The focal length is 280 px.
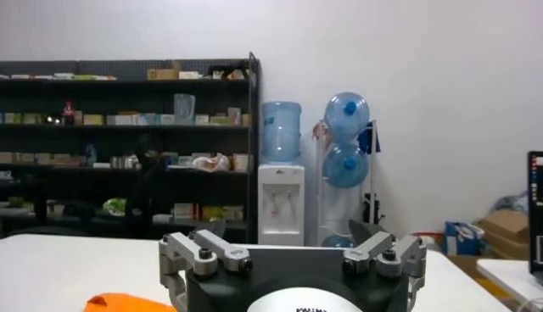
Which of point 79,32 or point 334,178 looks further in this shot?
point 79,32

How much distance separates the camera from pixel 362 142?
175.7 centimetres

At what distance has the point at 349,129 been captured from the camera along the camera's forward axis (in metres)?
1.635

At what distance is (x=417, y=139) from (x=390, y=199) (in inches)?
18.73

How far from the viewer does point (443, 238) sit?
2006 mm

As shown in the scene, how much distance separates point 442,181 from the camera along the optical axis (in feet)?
6.651

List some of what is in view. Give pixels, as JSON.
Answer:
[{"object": "shirt", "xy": [119, 303]}]

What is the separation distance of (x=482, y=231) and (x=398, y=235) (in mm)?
520

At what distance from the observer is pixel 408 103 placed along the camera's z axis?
200.8 cm

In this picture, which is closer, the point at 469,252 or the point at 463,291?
the point at 463,291

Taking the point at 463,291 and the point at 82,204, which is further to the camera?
the point at 82,204

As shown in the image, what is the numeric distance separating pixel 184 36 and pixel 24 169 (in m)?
1.585

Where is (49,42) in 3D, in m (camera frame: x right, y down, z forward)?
(-1.777, -0.918, 2.200)

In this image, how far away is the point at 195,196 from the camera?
2.101m

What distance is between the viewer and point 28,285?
55.1cm

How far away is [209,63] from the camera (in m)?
2.085

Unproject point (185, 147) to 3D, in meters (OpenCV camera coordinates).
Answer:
(-0.681, -0.091, 2.142)

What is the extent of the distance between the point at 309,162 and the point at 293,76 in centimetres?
64.1
